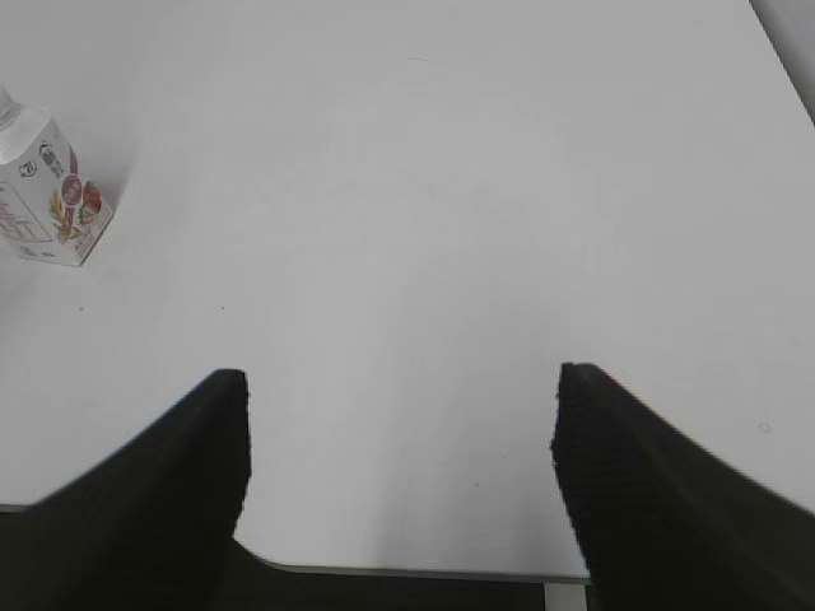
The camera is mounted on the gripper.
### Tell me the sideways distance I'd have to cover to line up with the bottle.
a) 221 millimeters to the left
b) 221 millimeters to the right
a

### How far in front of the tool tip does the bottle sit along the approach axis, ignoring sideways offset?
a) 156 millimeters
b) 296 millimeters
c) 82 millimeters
b

